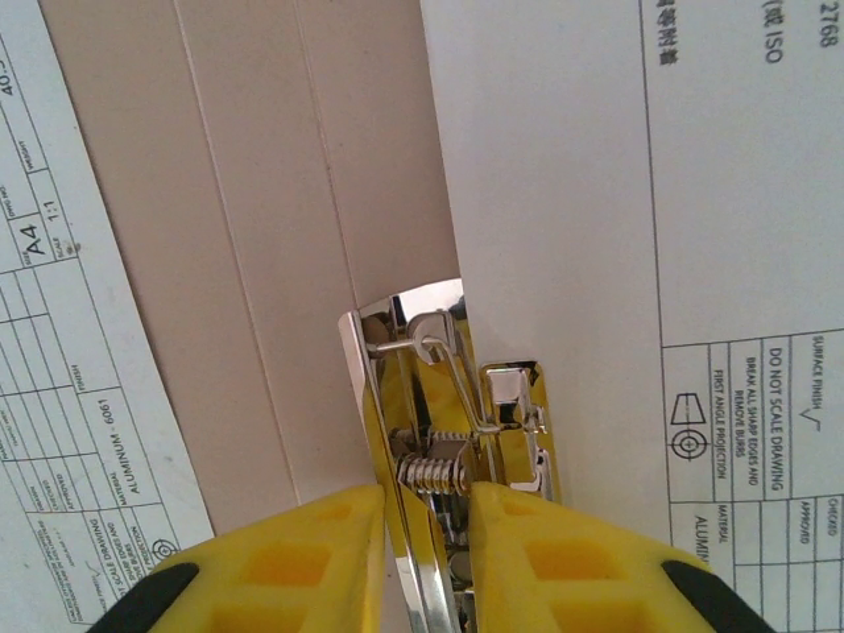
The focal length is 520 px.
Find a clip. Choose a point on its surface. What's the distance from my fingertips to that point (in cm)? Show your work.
Where the fingertips would meet: pixel (429, 506), depth ≈ 9.3 cm
Clip: pixel (450, 425), depth ≈ 9.2 cm
Ahead = object depth - fingertip depth = 9.2 - 9.3 = -0.1 cm
Right of the fingertips ≈ 0.4 cm
Down from the fingertips ≈ -1.5 cm
Straight-line distance = √(ahead² + right² + down²) = √((-0.1)² + 0.4² + (-1.5)²) = 1.6 cm
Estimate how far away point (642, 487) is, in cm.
8.8
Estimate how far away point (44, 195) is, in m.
0.097
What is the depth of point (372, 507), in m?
0.080
